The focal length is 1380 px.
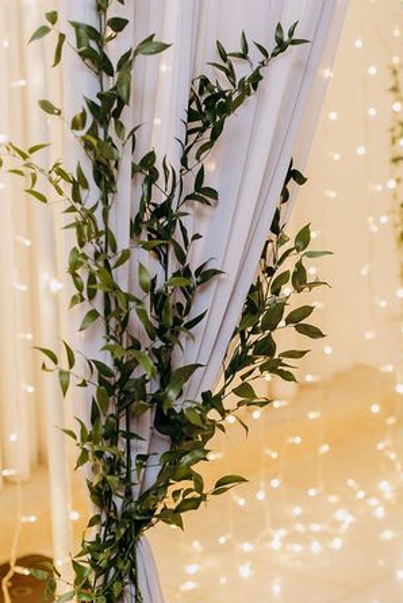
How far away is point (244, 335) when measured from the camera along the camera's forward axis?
2.42 metres

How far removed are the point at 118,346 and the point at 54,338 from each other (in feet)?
4.17

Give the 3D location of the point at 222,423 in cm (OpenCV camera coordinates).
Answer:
(4, 22, 247)

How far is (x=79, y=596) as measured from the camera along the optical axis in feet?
7.37

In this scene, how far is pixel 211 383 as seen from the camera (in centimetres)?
239

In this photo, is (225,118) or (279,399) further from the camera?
(279,399)

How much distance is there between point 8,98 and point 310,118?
6.37 feet

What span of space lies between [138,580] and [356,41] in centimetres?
354

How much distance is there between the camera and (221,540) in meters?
4.42

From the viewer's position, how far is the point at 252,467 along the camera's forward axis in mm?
5038

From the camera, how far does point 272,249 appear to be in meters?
2.52

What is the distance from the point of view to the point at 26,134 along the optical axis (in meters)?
4.29

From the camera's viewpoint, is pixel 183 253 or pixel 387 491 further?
pixel 387 491

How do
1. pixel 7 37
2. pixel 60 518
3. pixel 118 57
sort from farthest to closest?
1. pixel 7 37
2. pixel 60 518
3. pixel 118 57

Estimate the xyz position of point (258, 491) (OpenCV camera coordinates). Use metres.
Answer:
(0.20, 0.66, 4.82)

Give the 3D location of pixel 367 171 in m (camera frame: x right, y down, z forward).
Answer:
(0.68, -0.53, 5.61)

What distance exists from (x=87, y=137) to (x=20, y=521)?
2.30 m

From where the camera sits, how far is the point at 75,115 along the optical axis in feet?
7.14

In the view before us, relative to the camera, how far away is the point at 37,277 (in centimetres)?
444

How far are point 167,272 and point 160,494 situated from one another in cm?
37

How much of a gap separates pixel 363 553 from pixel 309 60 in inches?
86.8

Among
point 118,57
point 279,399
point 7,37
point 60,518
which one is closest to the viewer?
point 118,57
